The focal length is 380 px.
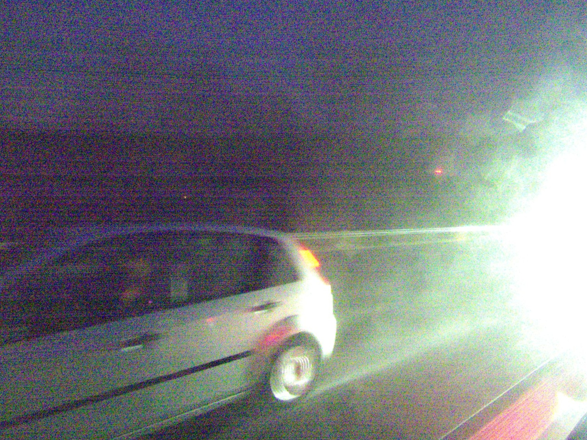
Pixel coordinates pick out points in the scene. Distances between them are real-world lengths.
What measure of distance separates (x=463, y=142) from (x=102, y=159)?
103ft

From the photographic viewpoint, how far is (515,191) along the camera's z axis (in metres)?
42.9

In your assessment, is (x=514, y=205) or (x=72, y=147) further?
(x=514, y=205)

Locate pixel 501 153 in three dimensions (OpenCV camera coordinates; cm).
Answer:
(2306, -711, 4152)

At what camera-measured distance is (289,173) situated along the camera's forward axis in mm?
25604

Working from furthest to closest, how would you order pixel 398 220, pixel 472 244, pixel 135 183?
pixel 398 220 → pixel 472 244 → pixel 135 183

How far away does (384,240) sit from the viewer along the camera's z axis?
2063cm

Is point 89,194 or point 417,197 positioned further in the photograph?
point 417,197

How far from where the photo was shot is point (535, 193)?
55.5 m

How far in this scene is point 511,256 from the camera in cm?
1370

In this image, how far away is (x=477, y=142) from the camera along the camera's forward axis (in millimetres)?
38676

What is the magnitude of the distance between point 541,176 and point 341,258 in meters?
55.0

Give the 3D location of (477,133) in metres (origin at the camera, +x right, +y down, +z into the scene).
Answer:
(18.90, -8.55, 38.62)

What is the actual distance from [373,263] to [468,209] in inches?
1145

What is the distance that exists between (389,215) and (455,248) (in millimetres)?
13489

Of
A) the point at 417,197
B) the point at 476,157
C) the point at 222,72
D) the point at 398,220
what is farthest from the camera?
the point at 476,157

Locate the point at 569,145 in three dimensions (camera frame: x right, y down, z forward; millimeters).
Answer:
(42215, -10894, 57183)

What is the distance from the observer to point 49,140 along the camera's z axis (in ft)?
56.7

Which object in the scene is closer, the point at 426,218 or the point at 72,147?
the point at 72,147

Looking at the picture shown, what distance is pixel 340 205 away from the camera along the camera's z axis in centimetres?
2572

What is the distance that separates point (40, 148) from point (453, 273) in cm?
1981

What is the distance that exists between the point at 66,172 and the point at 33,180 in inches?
76.8

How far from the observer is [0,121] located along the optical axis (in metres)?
17.1
